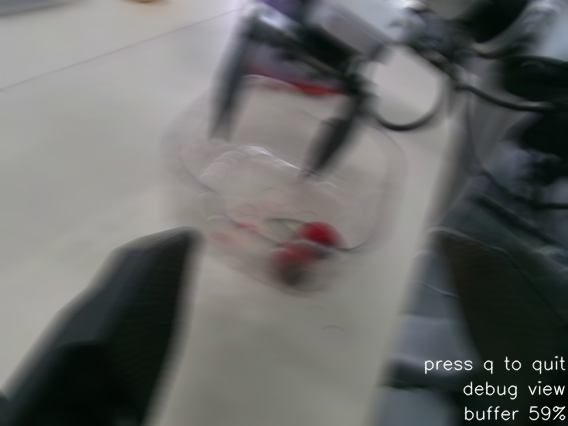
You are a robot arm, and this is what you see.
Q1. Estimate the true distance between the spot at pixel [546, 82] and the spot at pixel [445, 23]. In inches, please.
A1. 3.9 inches

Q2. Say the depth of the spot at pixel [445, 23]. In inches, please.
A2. 11.4 inches

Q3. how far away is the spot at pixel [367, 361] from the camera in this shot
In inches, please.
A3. 9.5 inches

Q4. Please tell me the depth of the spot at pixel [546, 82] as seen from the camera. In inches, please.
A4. 11.4 inches

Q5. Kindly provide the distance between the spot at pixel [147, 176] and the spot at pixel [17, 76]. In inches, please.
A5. 6.6 inches

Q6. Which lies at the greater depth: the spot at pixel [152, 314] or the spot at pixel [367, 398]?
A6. The spot at pixel [367, 398]

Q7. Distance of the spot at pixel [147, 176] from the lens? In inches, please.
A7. 11.1 inches

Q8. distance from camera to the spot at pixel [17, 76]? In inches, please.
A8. 12.4 inches

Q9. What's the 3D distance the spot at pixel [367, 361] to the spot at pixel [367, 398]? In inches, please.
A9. 1.0 inches

